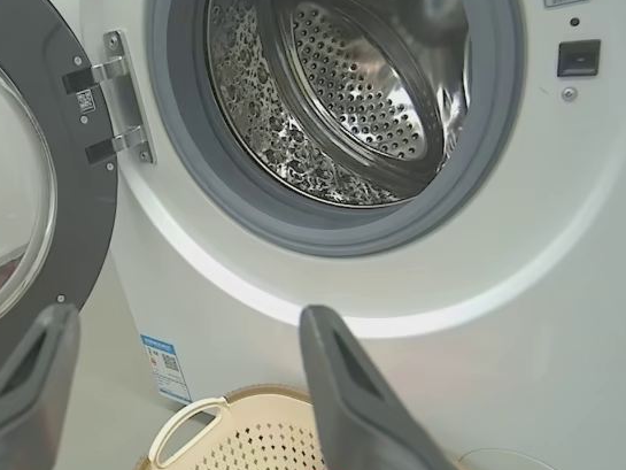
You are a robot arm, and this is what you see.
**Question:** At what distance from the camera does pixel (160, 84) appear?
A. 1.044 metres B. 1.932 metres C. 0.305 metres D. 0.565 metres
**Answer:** D

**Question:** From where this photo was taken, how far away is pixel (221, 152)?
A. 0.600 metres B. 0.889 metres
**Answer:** A

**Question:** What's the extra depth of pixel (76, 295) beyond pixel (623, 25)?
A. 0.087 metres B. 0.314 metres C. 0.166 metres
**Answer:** C

